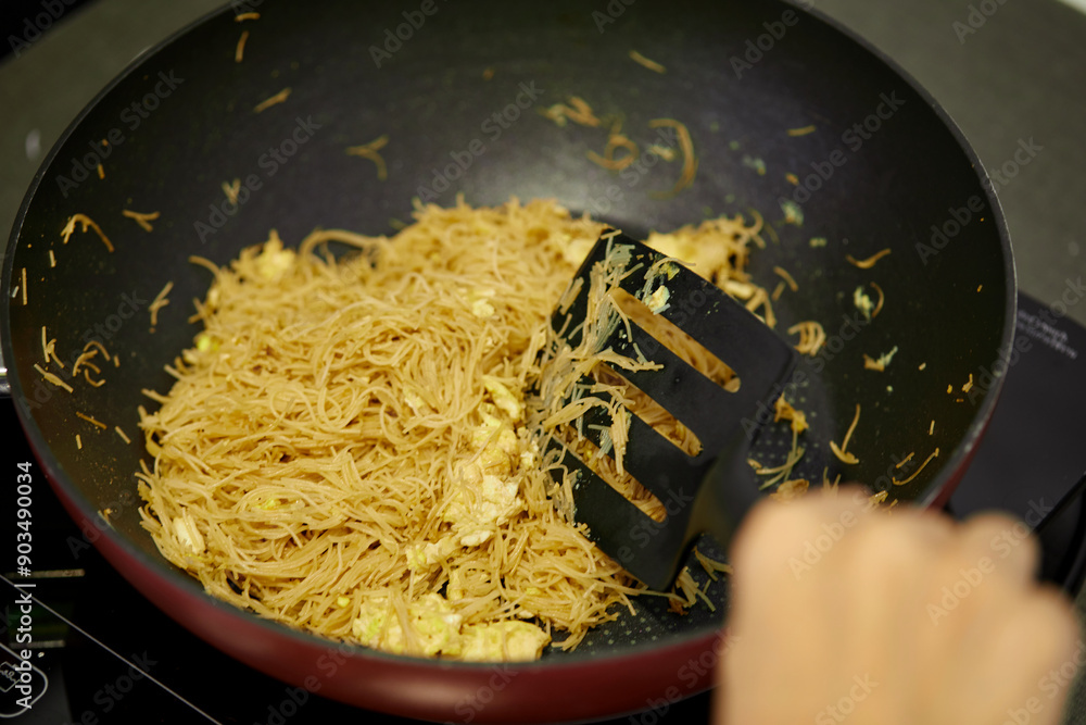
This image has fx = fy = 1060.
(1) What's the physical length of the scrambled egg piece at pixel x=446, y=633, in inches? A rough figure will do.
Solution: Around 2 in, longest side.
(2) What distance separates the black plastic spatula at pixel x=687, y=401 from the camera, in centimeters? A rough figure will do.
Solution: It's about 27 cm away.
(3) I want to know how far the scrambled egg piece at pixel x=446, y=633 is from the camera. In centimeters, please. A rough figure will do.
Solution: Approximately 28 cm.
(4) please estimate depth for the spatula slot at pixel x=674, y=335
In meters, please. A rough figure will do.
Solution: Looks like 0.31 m.
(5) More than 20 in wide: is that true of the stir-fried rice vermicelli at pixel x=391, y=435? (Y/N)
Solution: N
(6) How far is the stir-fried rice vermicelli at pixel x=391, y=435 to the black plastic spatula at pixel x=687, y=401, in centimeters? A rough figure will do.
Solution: Just about 9 cm.
